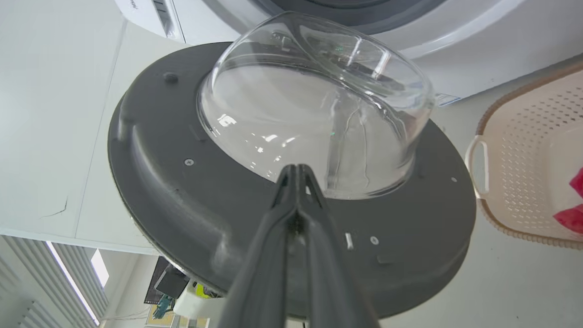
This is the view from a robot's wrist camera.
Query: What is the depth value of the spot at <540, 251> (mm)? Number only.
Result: 442
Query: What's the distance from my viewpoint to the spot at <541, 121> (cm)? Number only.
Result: 43.6
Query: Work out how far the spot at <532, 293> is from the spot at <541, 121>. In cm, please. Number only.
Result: 32.8
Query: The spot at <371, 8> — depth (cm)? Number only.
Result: 45.0
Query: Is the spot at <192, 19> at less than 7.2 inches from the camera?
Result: No.
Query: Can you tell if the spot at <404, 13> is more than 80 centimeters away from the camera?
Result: No.
